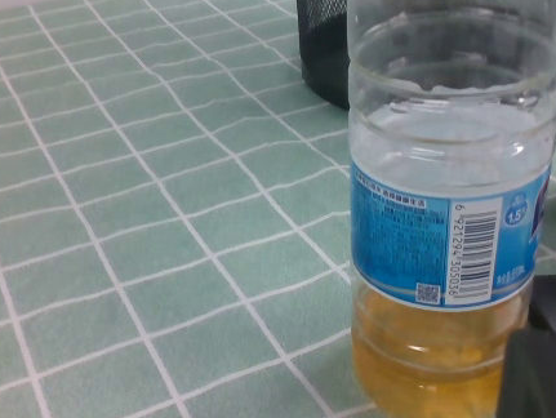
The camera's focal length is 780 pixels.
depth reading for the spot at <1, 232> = 16.1 inches
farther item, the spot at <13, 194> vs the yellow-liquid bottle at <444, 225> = the spot at <13, 194>
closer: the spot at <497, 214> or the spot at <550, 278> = the spot at <497, 214>
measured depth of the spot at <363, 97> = 9.3 inches
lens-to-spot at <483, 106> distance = 8.7 inches
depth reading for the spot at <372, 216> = 9.9 inches
